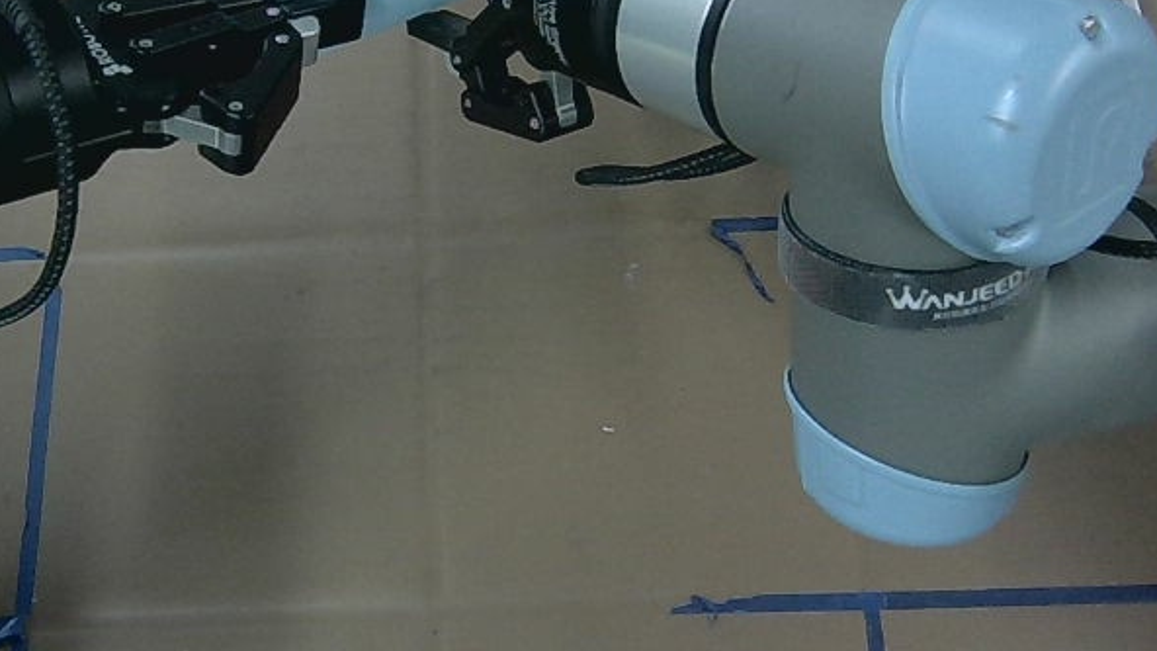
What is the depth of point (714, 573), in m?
0.788
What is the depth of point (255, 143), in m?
0.495
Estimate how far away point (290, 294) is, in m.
0.873
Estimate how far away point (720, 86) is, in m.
0.419
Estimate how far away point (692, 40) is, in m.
0.422
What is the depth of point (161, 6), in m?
0.515
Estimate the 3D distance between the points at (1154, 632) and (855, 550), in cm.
16.5
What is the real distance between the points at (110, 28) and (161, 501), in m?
0.393
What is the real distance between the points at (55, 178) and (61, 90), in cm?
3.4
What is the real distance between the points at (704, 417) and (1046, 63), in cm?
50.7
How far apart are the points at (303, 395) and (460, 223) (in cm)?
15.2
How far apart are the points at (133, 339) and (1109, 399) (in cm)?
58.8
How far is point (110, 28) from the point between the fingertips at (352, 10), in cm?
10.5
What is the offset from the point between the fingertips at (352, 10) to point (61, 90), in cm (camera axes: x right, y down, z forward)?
-9.5, 4.5, -9.9
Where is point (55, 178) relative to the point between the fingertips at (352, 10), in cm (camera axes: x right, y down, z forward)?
-10.2, 7.4, -8.2
